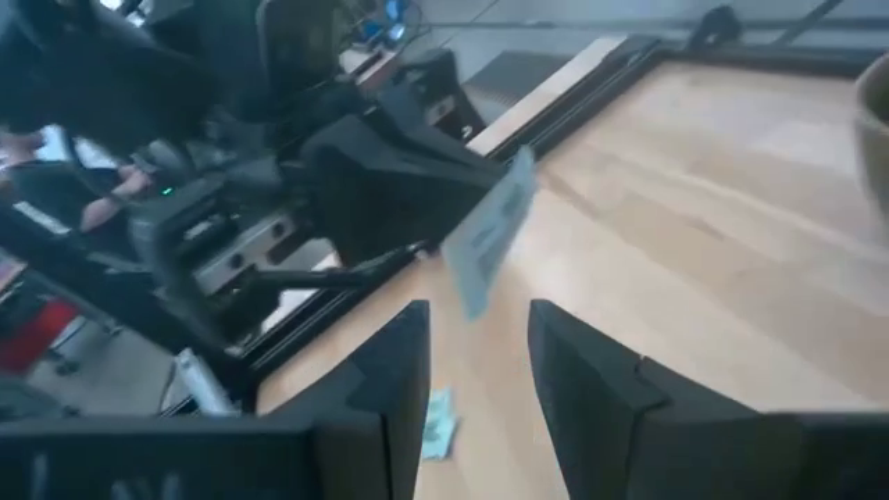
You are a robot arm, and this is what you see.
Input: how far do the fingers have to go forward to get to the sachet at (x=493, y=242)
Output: about 47 millimeters
